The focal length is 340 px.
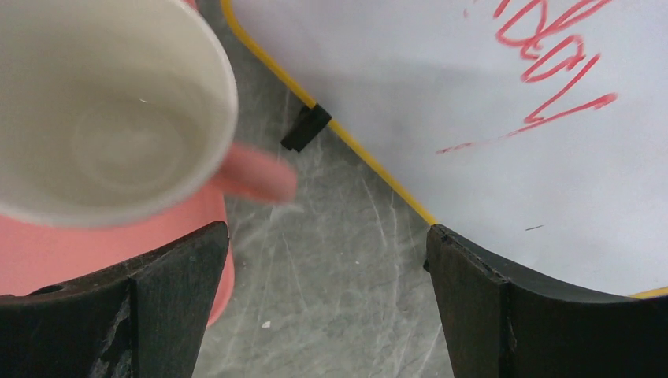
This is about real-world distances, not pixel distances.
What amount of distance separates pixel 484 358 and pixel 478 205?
6.27 inches

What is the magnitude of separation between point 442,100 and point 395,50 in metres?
0.04

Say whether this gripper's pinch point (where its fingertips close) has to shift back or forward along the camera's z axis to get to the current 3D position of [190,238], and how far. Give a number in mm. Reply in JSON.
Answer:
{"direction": "back", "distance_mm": 28}

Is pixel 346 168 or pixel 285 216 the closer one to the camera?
pixel 285 216

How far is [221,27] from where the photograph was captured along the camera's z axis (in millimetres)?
221

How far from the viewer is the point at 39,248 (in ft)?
0.56

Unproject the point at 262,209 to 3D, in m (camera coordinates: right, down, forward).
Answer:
(-0.051, 0.014, 0.225)

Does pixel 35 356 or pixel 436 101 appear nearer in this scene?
pixel 35 356

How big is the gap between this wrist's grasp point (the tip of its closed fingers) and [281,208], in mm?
88

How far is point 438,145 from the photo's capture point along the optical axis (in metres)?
0.21

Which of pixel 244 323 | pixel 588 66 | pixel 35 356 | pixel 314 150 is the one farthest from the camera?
pixel 314 150

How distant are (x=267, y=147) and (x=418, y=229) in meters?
0.14

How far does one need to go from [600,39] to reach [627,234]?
0.14 meters

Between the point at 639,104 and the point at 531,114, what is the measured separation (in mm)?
49

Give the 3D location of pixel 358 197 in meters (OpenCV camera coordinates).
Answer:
(0.013, 0.007, 0.255)

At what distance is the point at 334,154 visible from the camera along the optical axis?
249 millimetres

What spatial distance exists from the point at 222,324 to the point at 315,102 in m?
0.15

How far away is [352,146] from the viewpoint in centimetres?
22.7

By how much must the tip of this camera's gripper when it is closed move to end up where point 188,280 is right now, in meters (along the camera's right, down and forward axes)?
(-0.044, 0.012, -0.037)

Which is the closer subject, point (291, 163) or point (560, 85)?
point (560, 85)

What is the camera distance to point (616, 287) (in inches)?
9.84

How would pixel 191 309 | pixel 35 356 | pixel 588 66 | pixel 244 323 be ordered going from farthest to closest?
pixel 244 323 → pixel 588 66 → pixel 191 309 → pixel 35 356

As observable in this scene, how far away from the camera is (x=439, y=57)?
0.591 ft

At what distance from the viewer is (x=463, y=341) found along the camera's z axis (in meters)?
0.10

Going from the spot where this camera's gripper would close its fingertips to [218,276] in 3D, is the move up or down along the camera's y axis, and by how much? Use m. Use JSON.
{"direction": "down", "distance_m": 0.018}

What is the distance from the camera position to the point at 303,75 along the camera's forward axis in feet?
0.67

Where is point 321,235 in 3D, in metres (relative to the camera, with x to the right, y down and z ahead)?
(-0.014, 0.033, 0.241)
